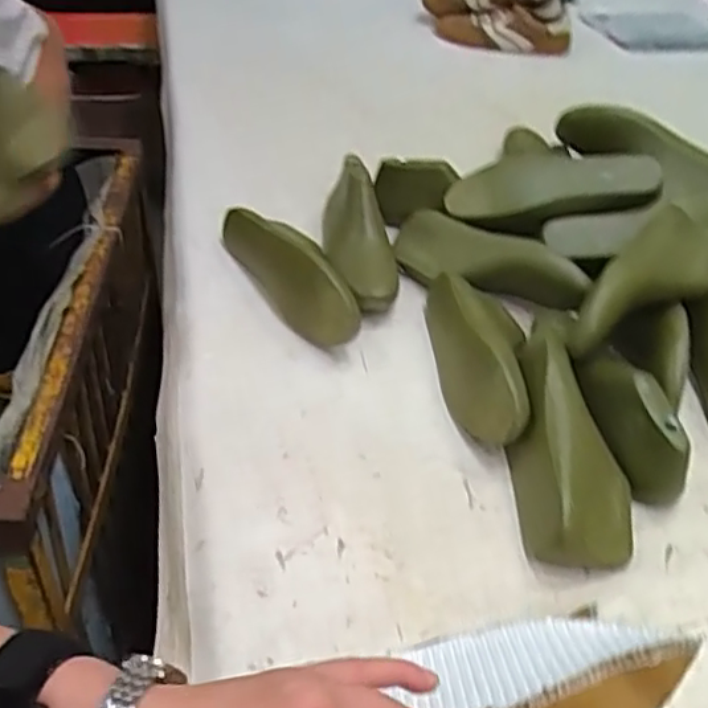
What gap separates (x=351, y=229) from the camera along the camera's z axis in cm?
90.7

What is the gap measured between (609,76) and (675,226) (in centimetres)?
78.6

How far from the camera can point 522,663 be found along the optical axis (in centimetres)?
44.2

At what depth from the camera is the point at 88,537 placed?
89.0cm

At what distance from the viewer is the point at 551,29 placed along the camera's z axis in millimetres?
1538

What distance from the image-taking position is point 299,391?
765mm

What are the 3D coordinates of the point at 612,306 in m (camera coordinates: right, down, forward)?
(0.254, -0.047, 0.762)

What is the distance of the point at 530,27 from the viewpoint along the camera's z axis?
1.537 meters

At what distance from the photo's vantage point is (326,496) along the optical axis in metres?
0.675

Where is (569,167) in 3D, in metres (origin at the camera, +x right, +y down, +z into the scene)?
(0.255, -0.221, 0.918)

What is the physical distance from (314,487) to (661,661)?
0.360 meters

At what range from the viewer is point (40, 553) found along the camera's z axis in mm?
698

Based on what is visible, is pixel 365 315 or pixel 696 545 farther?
pixel 365 315

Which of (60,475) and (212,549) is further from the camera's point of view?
(60,475)

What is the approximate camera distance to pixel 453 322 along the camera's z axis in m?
0.813

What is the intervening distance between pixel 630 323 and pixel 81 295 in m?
0.593

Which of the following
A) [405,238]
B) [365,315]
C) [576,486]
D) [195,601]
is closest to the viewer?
[195,601]

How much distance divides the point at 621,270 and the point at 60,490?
2.024 ft

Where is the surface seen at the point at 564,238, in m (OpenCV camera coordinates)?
(0.253, -0.138, 0.932)

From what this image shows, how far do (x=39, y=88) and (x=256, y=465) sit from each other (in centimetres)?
49.6

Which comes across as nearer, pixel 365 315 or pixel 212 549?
pixel 212 549

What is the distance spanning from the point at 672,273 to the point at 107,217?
674 millimetres

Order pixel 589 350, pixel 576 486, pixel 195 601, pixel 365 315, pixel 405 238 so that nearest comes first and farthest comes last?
1. pixel 195 601
2. pixel 576 486
3. pixel 589 350
4. pixel 365 315
5. pixel 405 238
